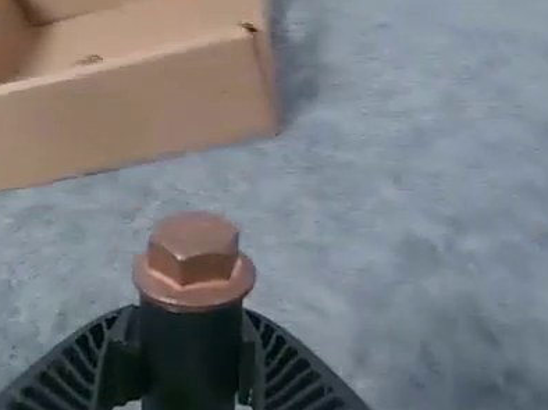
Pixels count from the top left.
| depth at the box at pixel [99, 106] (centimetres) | 32 |
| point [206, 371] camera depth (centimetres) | 12 |
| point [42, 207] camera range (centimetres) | 34 |
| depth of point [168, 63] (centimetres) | 30 |
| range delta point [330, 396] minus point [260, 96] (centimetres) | -22 |
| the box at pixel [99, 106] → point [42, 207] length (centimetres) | 7 |
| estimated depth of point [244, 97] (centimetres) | 32 |
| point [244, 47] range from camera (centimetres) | 29 |
